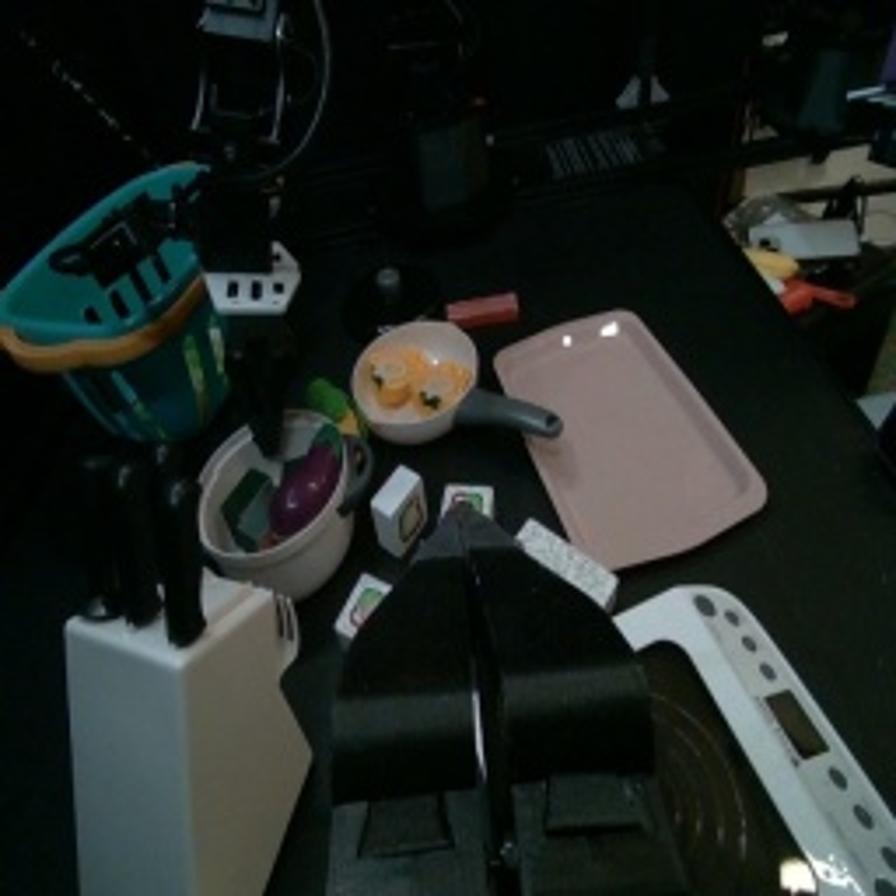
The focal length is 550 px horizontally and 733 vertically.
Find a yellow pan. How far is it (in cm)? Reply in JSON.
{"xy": [421, 365], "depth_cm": 49.8}
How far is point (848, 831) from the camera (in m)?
0.246
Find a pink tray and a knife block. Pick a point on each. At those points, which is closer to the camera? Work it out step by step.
Pink tray: at (649, 439), depth ≈ 42.4 cm
Knife block: at (159, 719), depth ≈ 22.5 cm
Depths: 22.5 < 42.4
Answer: knife block
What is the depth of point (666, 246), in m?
0.573
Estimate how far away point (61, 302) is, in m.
0.491
